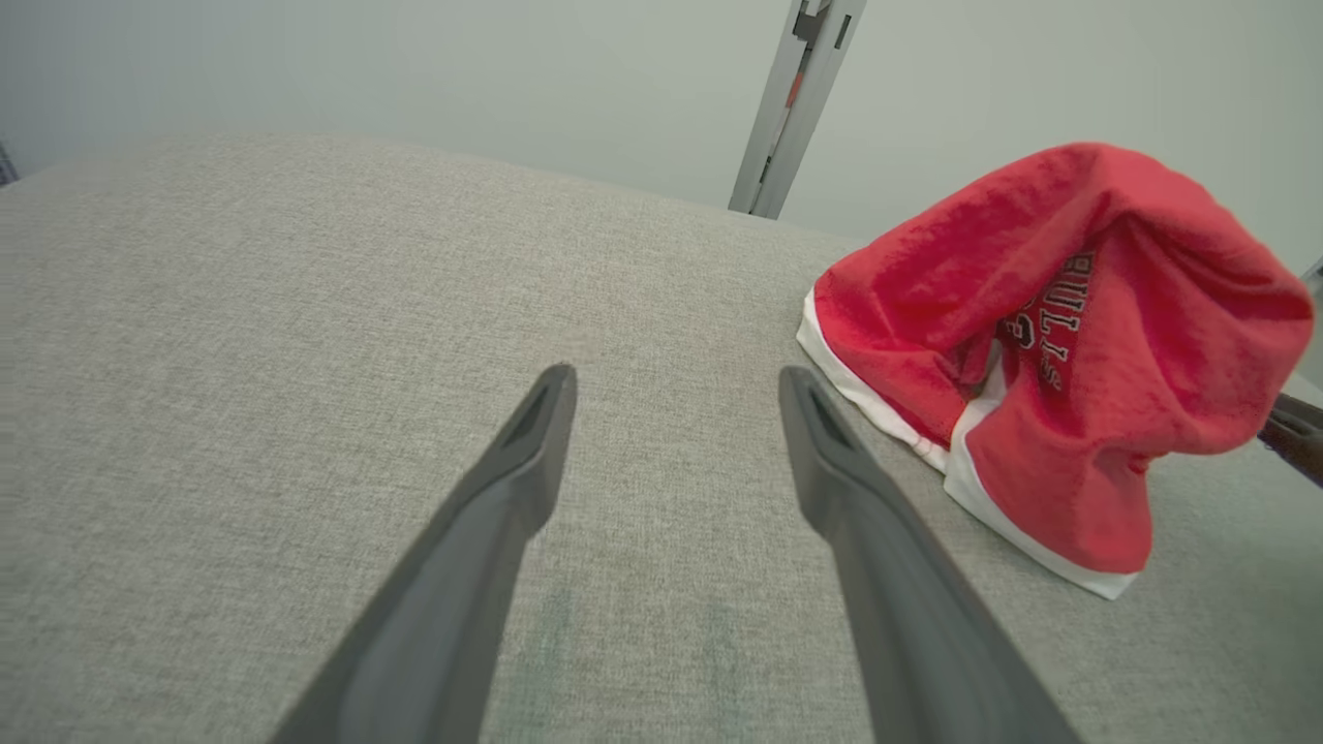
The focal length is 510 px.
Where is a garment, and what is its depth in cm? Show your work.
Position in the image: (1053, 340)
Endpoints: (929, 208), (1200, 455)
Size in pixels = √((1200 − 929)² + (455 − 208)²) = 367 px
Physical size ≈ 12.7 cm
Distance = focal length × physical size / size in pixels = 510 × 12.7 / 367 = 17.6 cm
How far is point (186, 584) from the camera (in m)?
0.127
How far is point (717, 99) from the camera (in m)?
0.612
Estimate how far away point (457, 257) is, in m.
0.254
